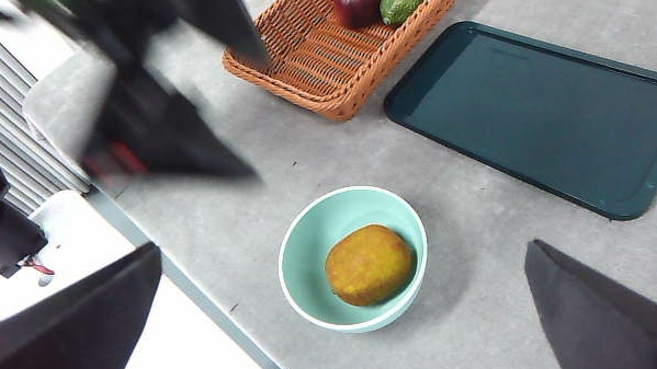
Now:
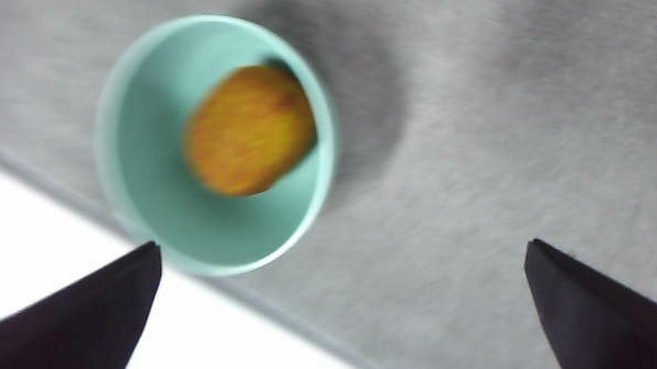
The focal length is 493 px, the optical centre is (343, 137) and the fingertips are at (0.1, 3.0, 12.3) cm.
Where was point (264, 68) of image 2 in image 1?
[388, 228]
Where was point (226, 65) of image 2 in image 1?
[362, 223]
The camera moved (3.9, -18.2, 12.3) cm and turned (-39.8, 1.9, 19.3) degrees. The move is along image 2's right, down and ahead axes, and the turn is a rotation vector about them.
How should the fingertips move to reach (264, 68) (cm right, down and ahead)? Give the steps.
In image 1: (388, 228)
Lens distortion: small
With the camera's turn undone = (388, 228) rotated by (39.8, -1.9, -19.3) degrees = (343, -154)
Disparity in y = -154 - 68 = -222 px
Pixels from centre = -154 - 137 = -291 px
Depth = (focal length * move down - pixels from centre * move ahead) / disparity = (493 * (-18.2) - (-291) * 12.3) / (-222) = (-8972.6 - (-3579.3)) / (-222) = -5393.3 / (-222) = 24.3 cm
Right of the camera = (x - centre x) * depth / focal length = (264 - 343) * 24.3 / 493 = -3.9 cm
Down from the camera = (y - centre y) * depth / focal length = (68 - 137) * 24.3 / 493 = -3.4 cm
Offset = (right, down, depth) - fingertips = (-3.9, -3.4, 24.3) - (0.1, 3.0, 12.3) = (-4.0, -6.4, 12.0) cm
Between the fingers? no
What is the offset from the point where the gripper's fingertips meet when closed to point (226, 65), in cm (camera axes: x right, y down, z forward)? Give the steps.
In image 1: (362, 223)
Lens distortion: small
With the camera's turn undone = (362, 223) rotated by (39.8, -1.9, -19.3) degrees = (313, -149)
Disparity in y = -149 - 65 = -214 px
Pixels from centre = -149 - 137 = -286 px
Depth = (focal length * move down - pixels from centre * move ahead) / disparity = (493 * (-18.2) - (-286) * 12.3) / (-214) = (-8972.6 - (-3517.8)) / (-214) = -5454.8 / (-214) = 25.5 cm
Right of the camera = (x - centre x) * depth / focal length = (226 - 343) * 25.5 / 493 = -6.1 cm
Down from the camera = (y - centre y) * depth / focal length = (65 - 137) * 25.5 / 493 = -3.7 cm
Offset = (right, down, depth) - fingertips = (-6.1, -3.7, 25.5) - (0.1, 3.0, 12.3) = (-6.2, -6.7, 13.2) cm
Between the fingers? no
